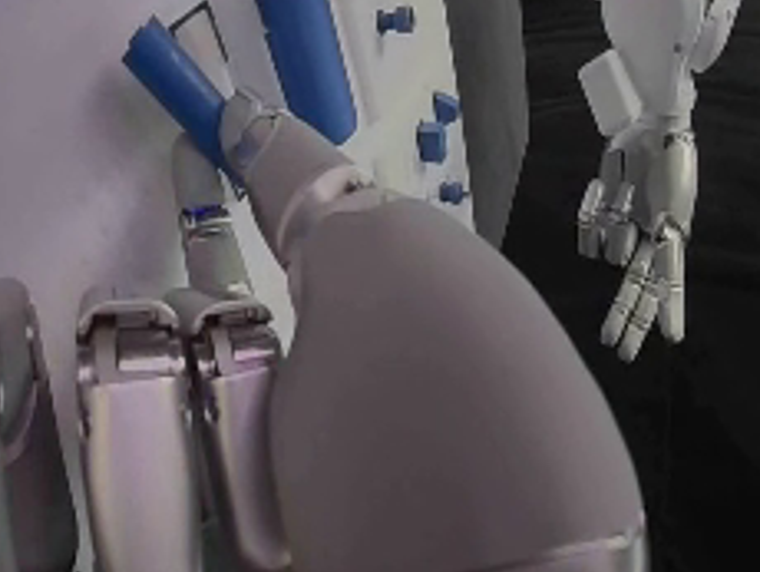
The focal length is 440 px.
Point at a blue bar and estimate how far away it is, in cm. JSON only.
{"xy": [295, 8], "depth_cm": 15.1}
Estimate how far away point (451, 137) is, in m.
0.37
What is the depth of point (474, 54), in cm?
43.2
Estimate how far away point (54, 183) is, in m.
0.11
